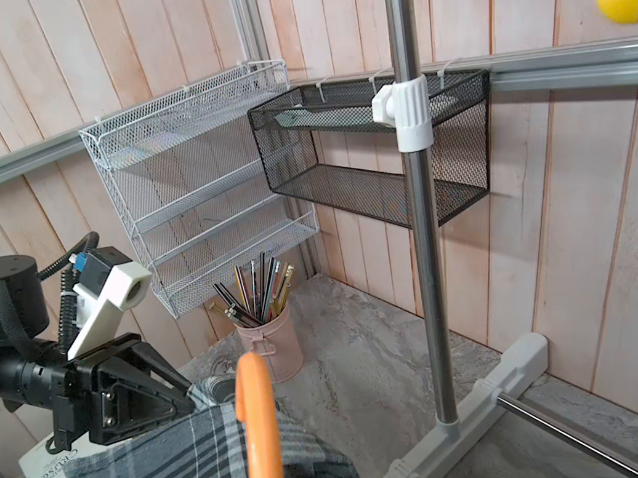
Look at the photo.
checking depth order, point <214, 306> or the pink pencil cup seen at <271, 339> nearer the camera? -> the pink pencil cup seen at <271, 339>
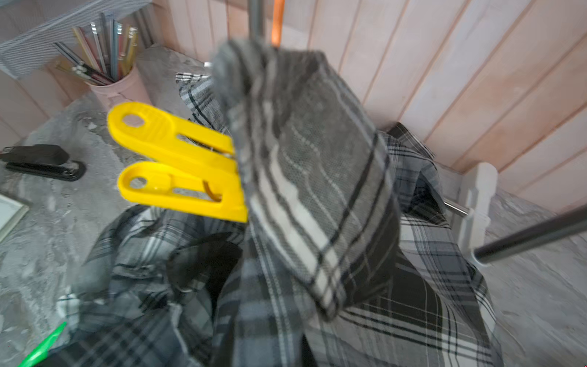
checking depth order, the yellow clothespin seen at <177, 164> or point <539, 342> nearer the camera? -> the yellow clothespin seen at <177, 164>
